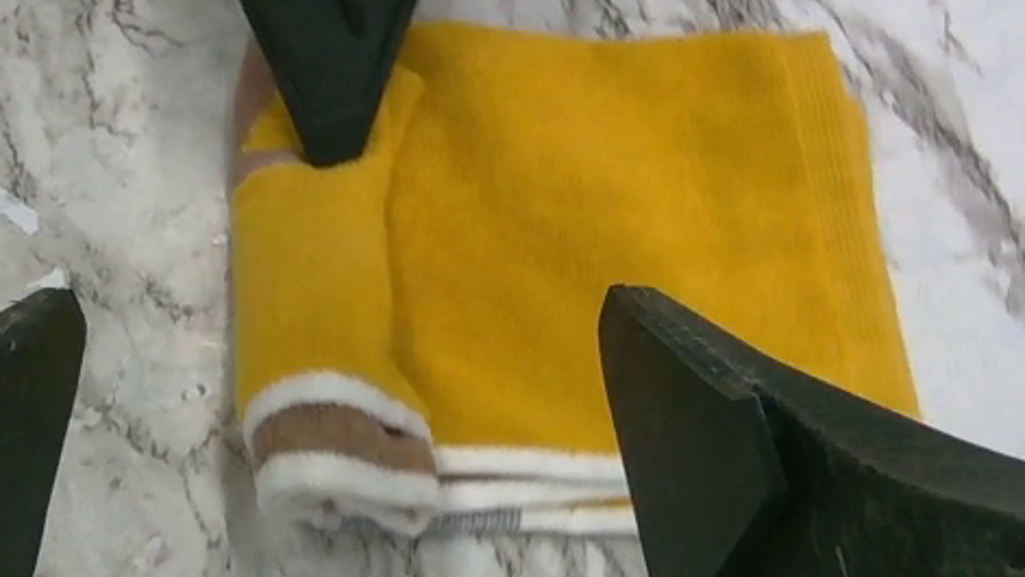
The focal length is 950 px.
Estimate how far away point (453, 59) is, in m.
0.26
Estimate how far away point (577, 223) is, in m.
0.25
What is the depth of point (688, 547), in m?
0.11
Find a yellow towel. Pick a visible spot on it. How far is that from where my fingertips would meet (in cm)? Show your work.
Where the fingertips would meet: pixel (342, 306), depth ≈ 14.9 cm
Yellow towel: pixel (579, 166), depth ≈ 25.6 cm
Ahead = object depth − fingertip depth = 25.6 − 14.9 = 10.7 cm
Right of the fingertips ≈ 5.9 cm
Down from the fingertips ≈ -2.5 cm
Straight-line distance = √(ahead² + right² + down²) = √(10.7² + 5.9² + (-2.5)²) = 12.5 cm
